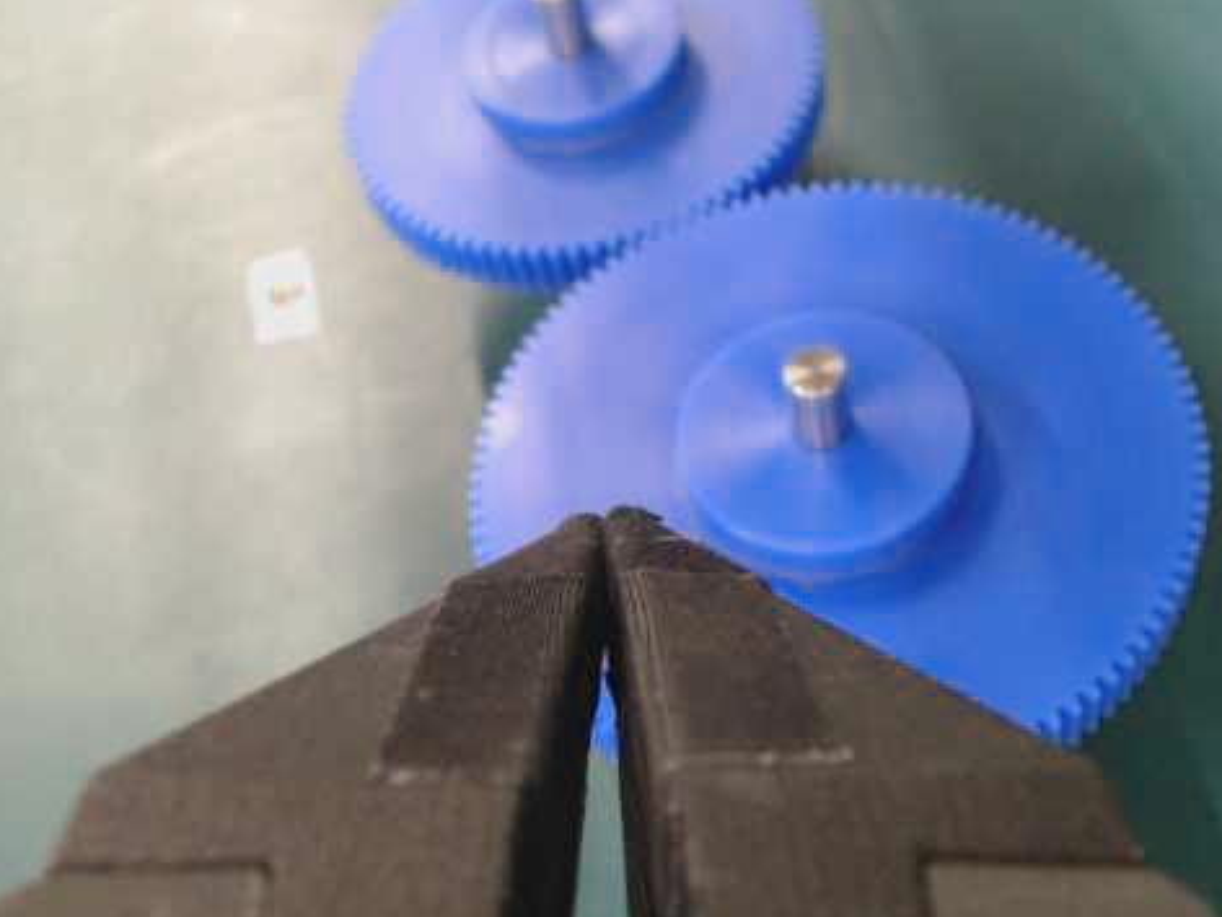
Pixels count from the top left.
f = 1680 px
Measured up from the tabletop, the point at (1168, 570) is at 5.1 cm.
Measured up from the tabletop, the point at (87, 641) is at 0.0 cm.
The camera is 32.9 cm above the tabletop.
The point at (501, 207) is 4.9 cm above the tabletop.
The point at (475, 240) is 5.0 cm above the tabletop.
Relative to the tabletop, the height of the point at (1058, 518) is 5.0 cm.
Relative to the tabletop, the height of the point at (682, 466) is 6.0 cm.
